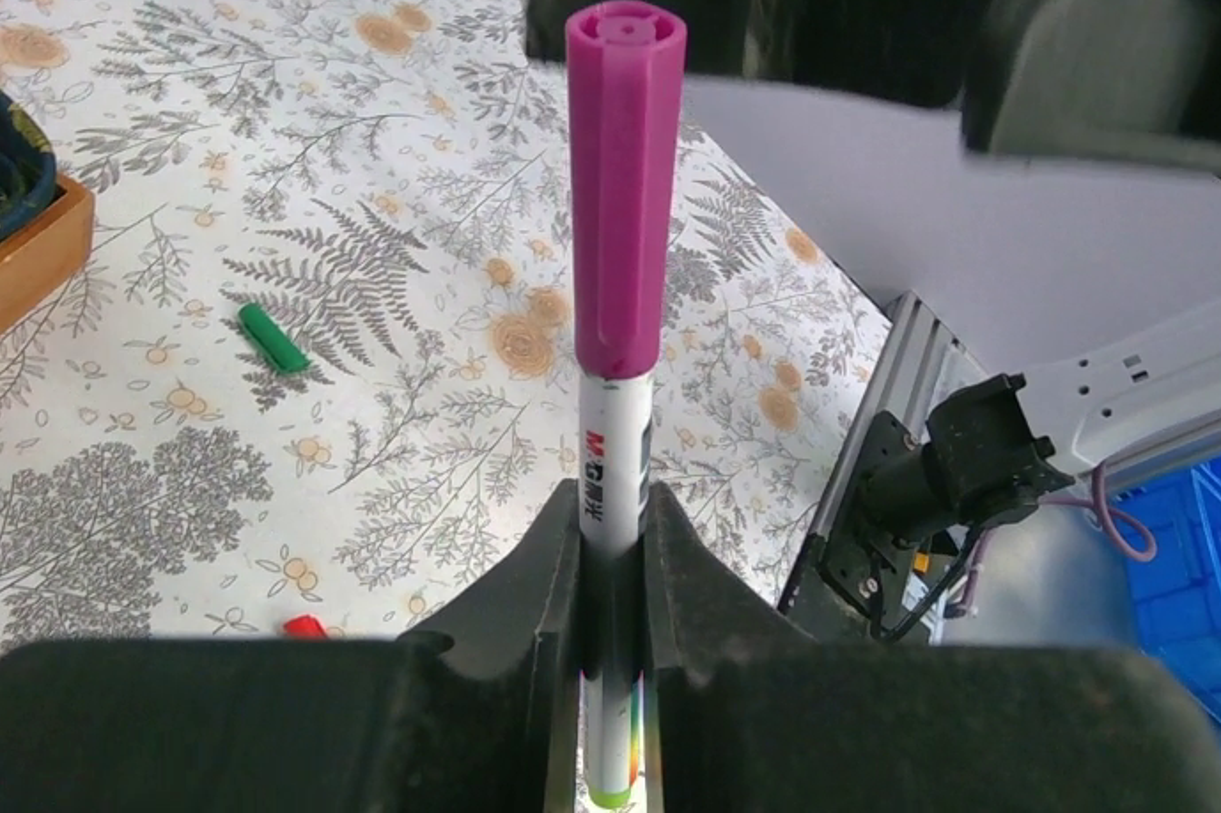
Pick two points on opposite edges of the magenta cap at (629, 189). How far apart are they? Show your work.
True span ~ 1.1 cm
Opposite edges: (573, 189), (672, 189)
Span in pixels = 672 - 573 = 99 px
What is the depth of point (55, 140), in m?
0.378
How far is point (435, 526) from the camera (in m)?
0.392
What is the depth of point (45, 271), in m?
0.325
